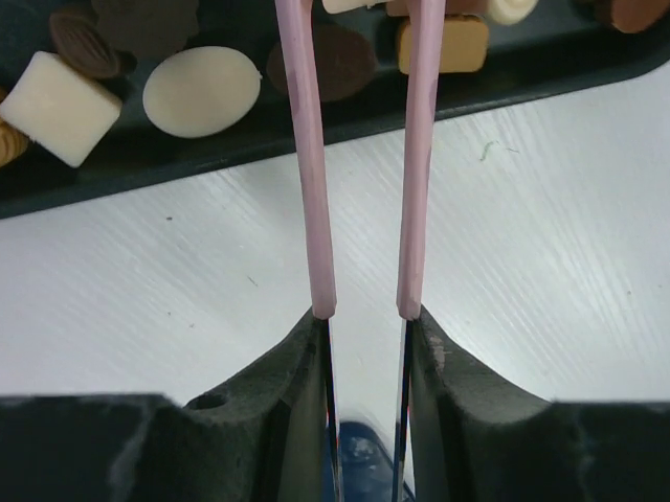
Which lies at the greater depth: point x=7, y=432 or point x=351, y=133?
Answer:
point x=351, y=133
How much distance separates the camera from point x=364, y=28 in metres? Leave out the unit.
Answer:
0.164
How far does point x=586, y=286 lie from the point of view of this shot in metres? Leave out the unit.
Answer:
0.244
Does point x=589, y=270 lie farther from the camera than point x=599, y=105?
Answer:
yes
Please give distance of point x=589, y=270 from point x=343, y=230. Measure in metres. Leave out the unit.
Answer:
0.142
